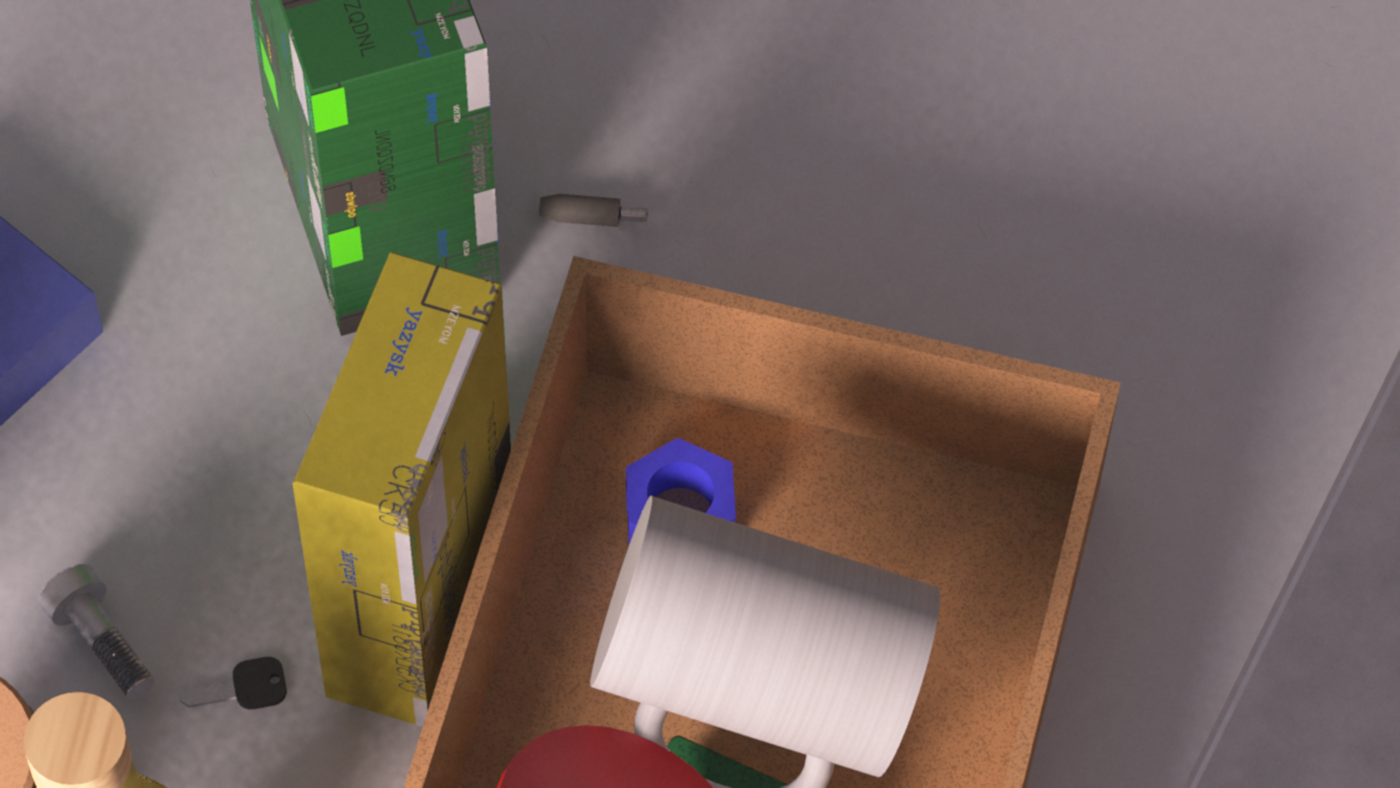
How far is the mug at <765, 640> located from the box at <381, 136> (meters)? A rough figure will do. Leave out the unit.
0.2
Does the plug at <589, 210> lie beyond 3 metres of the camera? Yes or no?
no
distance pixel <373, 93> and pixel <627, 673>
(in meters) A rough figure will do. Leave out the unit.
0.2
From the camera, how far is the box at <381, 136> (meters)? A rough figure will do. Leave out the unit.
1.5
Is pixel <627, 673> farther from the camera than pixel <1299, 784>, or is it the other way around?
pixel <1299, 784>
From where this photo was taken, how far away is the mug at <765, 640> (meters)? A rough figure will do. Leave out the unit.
1.4
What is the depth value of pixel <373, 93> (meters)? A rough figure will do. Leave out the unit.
1.5
